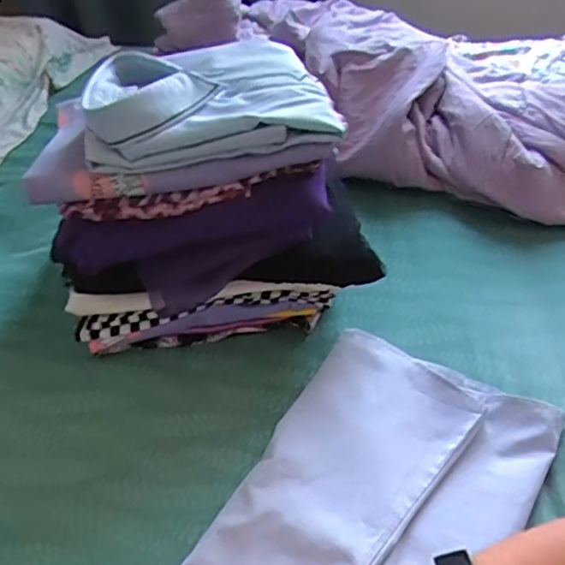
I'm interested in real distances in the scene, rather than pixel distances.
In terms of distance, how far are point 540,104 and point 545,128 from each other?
0.04 m

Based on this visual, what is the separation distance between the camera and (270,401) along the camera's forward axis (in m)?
0.56

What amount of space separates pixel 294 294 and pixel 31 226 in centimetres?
43.1

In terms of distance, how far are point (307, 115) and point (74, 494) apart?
0.39 meters

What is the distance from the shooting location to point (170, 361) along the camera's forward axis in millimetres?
598

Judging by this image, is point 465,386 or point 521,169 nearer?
point 465,386

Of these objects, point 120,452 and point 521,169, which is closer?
point 120,452

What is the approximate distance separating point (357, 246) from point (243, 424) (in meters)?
0.21

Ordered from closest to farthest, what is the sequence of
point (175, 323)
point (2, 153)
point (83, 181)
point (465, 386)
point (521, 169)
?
point (83, 181) → point (465, 386) → point (175, 323) → point (521, 169) → point (2, 153)

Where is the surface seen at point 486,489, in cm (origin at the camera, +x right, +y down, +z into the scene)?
(17.3, 17.5, 47.4)

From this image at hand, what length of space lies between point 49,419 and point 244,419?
0.19 m

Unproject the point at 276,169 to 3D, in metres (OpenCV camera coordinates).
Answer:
(-0.006, -0.104, 0.519)

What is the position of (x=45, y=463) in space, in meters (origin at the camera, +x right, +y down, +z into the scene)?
(-0.218, 0.167, 0.517)

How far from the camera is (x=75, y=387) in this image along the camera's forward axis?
22.81 inches

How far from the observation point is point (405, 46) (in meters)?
0.84

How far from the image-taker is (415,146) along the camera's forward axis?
767mm

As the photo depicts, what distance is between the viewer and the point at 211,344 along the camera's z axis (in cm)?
61.9

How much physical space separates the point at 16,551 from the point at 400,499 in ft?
1.04

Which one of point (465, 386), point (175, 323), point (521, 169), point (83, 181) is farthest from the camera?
point (521, 169)

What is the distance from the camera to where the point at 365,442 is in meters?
0.50

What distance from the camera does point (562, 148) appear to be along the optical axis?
726mm

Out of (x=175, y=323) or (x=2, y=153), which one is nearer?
(x=175, y=323)

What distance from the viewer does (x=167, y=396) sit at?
56.5cm
